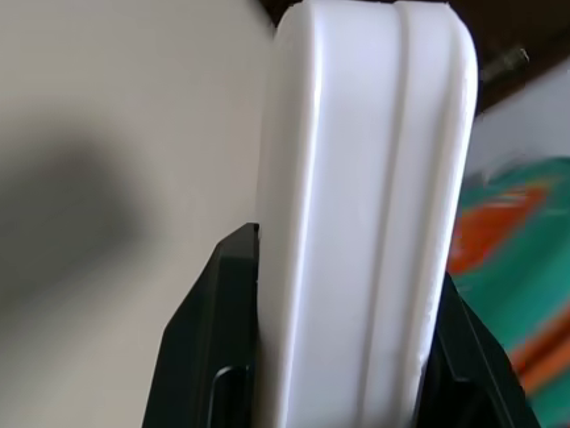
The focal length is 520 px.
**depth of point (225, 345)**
Roughly 0.083 m.

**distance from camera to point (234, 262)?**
Roughly 0.103 m.

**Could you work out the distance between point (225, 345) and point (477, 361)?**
Roughly 0.042 m.

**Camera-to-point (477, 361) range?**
Roughly 0.087 m.

